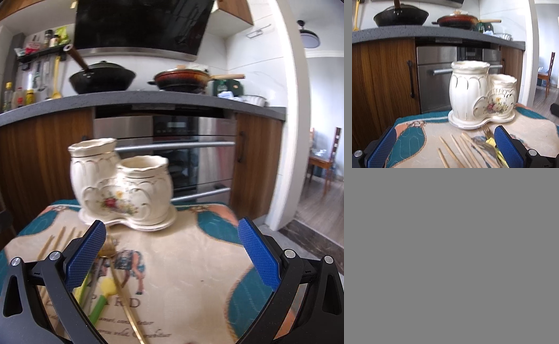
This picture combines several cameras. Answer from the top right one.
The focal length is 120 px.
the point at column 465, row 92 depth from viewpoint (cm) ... 23
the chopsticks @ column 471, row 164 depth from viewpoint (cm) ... 17
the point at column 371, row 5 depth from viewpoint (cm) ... 67
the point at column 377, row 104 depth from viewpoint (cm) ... 39
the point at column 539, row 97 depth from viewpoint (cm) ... 190
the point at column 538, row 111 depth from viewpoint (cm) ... 140
